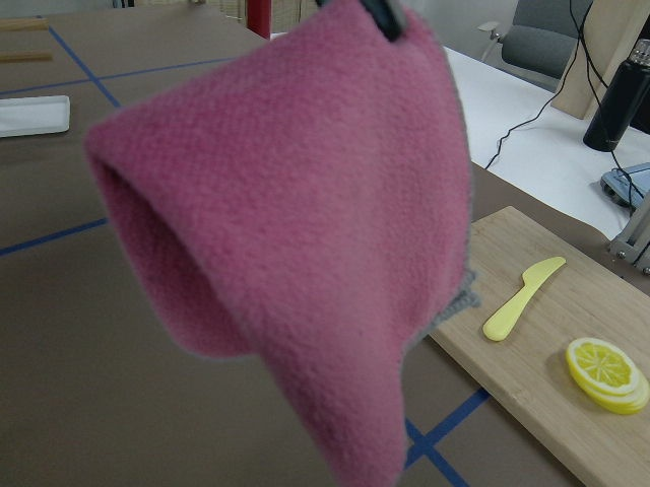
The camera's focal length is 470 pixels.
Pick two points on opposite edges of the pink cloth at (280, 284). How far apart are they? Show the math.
Physical span ≈ 10.3 cm
Opposite edges: (175, 339), (469, 188)
Span in the image = √((469 − 175)² + (339 − 188)²) = 331 px
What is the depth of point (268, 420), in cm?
37.4
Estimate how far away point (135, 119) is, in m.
0.098
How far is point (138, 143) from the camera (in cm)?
9.6
